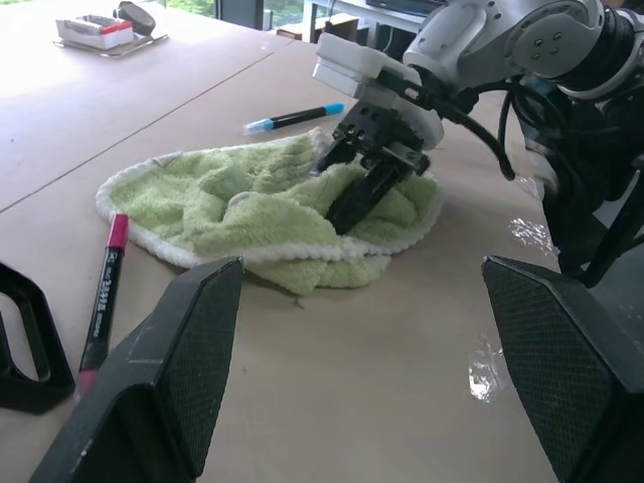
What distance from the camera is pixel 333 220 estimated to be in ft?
0.85

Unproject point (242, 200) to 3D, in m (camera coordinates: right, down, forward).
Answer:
(-0.046, -0.024, 0.231)

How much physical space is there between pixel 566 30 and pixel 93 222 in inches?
12.82

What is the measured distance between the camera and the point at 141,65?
470mm

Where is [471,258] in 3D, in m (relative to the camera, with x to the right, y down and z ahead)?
(0.104, 0.011, 0.276)

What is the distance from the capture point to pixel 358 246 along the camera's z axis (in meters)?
0.25

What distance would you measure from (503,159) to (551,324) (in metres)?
0.28

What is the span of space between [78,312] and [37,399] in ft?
0.17

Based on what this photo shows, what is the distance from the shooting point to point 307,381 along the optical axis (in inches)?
7.04

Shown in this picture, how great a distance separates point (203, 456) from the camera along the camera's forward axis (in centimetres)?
7.2

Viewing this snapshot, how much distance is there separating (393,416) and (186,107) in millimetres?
350

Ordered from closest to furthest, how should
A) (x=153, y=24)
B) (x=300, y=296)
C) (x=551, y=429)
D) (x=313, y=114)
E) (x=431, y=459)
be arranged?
(x=551, y=429) → (x=431, y=459) → (x=300, y=296) → (x=313, y=114) → (x=153, y=24)

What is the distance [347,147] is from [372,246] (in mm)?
76

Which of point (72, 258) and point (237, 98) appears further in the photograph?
point (237, 98)

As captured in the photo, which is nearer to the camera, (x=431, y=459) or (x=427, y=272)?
(x=431, y=459)

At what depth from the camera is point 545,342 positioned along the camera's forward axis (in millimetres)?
73

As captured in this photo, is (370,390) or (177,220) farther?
(177,220)

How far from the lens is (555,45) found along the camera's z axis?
0.26 m

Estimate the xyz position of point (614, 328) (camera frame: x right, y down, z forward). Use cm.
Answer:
(4.8, 1.4, 6.4)

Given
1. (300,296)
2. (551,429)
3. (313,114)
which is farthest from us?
(313,114)

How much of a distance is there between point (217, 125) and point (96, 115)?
10.7 centimetres

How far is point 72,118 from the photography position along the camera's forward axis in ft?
1.13

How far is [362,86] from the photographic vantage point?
0.797 ft
